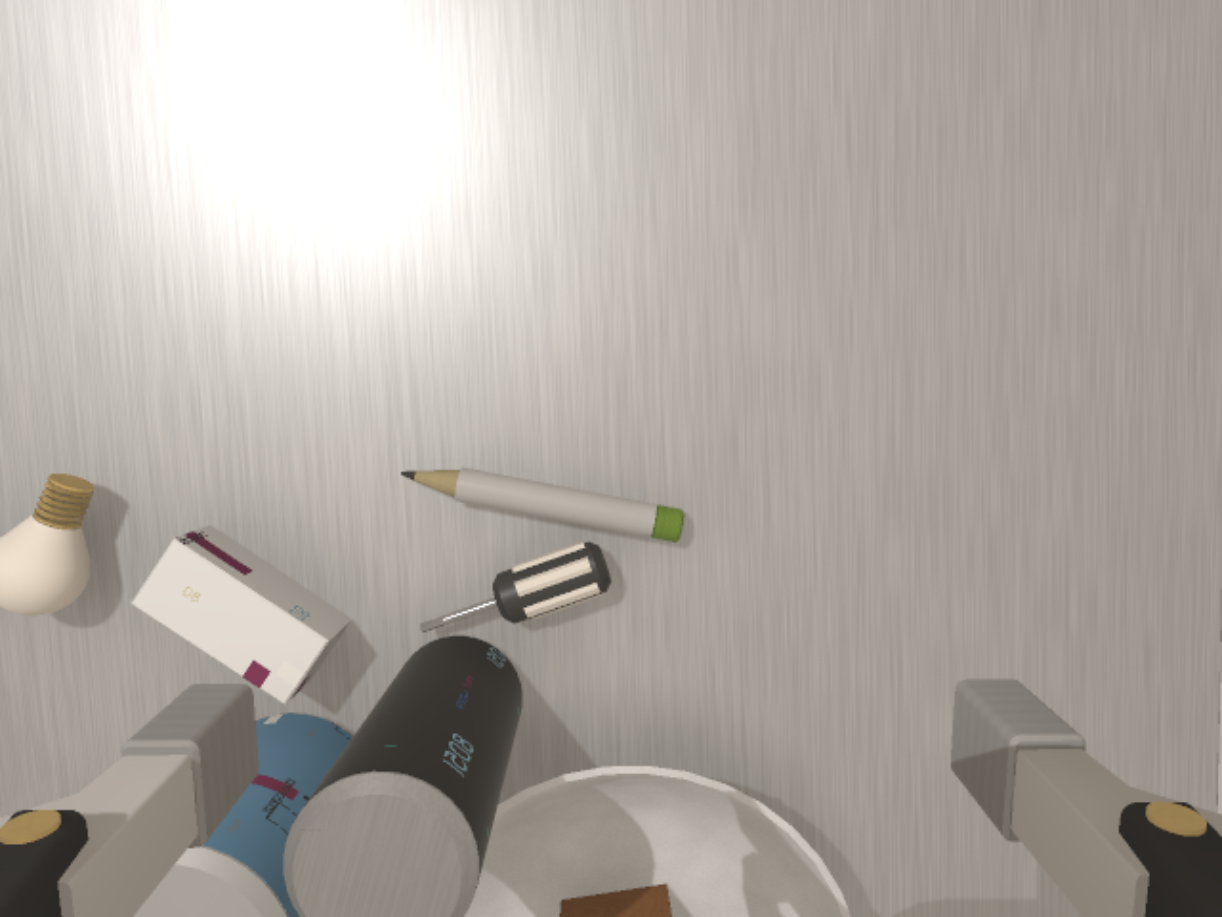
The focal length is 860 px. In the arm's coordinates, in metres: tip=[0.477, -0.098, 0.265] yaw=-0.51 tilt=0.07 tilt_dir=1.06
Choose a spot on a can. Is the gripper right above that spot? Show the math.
Can: at (411, 791)
Spot straight below the gripper: (604, 491)
Gap right in the image ≈ -0.052 m
Gap up in the image ≈ -0.063 m
Image right, in the arm's axes = (cos(yaw), sin(yaw)) = (cos(-0.51), sin(-0.51)) = (0.873, -0.488)
Image up, in the arm's axes = (-sin(yaw), cos(yaw)) = (0.488, 0.873)
Move = gap right × image right + gap up × image up = -0.052 × (0.873, -0.488) + (-0.063) × (0.488, 0.873) = (-0.076, -0.030) m
Goal = tip + move = (0.477, -0.098) + (-0.076, -0.030) = (0.401, -0.128) m
Distance to move = √((-0.076)² + (-0.030)²) = 0.082 m
Lined up (within 0.02 m)? 0.082 ≥ 0.02, so no
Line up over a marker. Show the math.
Marker: at (554, 503)
Spot straight below the gripper: (604, 491)
Gap right in the image ≈ -0.020 m
Gap up in the image ≈ -0.003 m
Image right, in the arm's axes = (cos(yaw), sin(yaw)) = (cos(-0.51), sin(-0.51)) = (0.873, -0.488)
Image up, in the arm's axes = (-sin(yaw), cos(yaw)) = (0.488, 0.873)
Move = gap right × image right + gap up × image up = -0.020 × (0.873, -0.488) + (-0.003) × (0.488, 0.873) = (-0.019, 0.007) m
Goal = tip + move = (0.477, -0.098) + (-0.019, 0.007) = (0.458, -0.091) m
Distance to move = √((-0.019)² + 0.007²) = 0.02025 m
Lined up before the move (within 0.02 m)? 0.02025 ≥ 0.02, so no
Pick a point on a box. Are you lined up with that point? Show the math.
Box: at (241, 612)
Spot straight below the gripper: (604, 491)
Gap right in the image ≈ -0.138 m
Gap up in the image ≈ -0.042 m
Image right, in the arm's axes = (cos(yaw), sin(yaw)) = (cos(-0.51), sin(-0.51)) = (0.873, -0.488)
Image up, in the arm's axes = (-sin(yaw), cos(yaw)) = (0.488, 0.873)
Move = gap right × image right + gap up × image up = -0.138 × (0.873, -0.488) + (-0.042) × (0.488, 0.873) = (-0.141, 0.031) m
Goal = tip + move = (0.477, -0.098) + (-0.141, 0.031) = (0.336, -0.067) m
Distance to move = √((-0.141)² + 0.031²) = 0.144 m
Lined up (within 0.02 m)? 0.144 ≥ 0.02, so no
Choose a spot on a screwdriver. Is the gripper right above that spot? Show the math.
Screwdriver: at (541, 585)
Spot straight below the gripper: (604, 491)
Gap right in the image ≈ -0.025 m
Gap up in the image ≈ -0.033 m
Image right, in the arm's axes = (cos(yaw), sin(yaw)) = (cos(-0.51), sin(-0.51)) = (0.873, -0.488)
Image up, in the arm's axes = (-sin(yaw), cos(yaw)) = (0.488, 0.873)
Move = gap right × image right + gap up × image up = -0.025 × (0.873, -0.488) + (-0.033) × (0.488, 0.873) = (-0.038, -0.017) m
Goal = tip + move = (0.477, -0.098) + (-0.038, -0.017) = (0.439, -0.115) m
Distance to move = √((-0.038)² + (-0.017)²) = 0.042 m
Lined up (within 0.02 m)? 0.042 ≥ 0.02, so no
